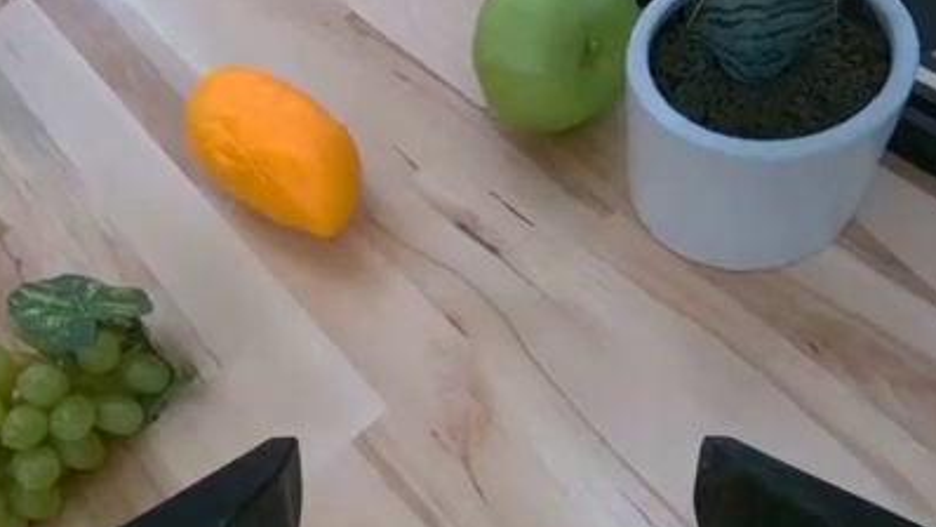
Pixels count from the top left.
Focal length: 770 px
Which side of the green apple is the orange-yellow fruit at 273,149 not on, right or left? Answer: right
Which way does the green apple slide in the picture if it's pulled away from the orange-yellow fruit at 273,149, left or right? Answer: right
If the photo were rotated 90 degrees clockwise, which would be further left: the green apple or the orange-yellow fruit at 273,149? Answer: the orange-yellow fruit
